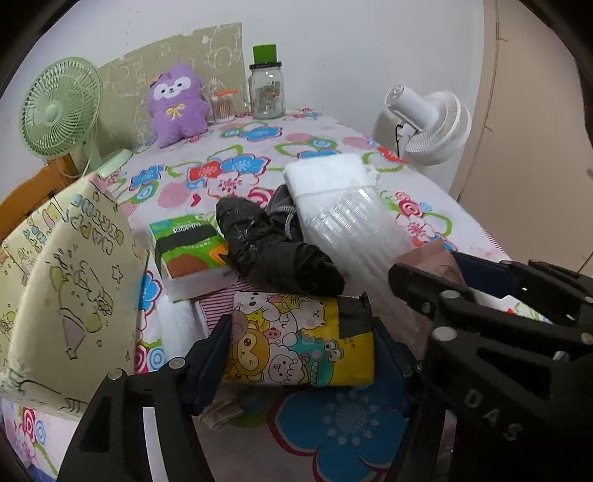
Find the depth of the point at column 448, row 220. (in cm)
approximately 20 centimetres
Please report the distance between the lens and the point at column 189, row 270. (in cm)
approximately 13 centimetres
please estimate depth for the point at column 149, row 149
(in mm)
approximately 404 millimetres
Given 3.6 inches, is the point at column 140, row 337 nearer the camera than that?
no
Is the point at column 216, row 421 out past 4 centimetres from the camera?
yes
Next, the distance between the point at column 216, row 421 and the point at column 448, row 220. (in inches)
approximately 10 inches
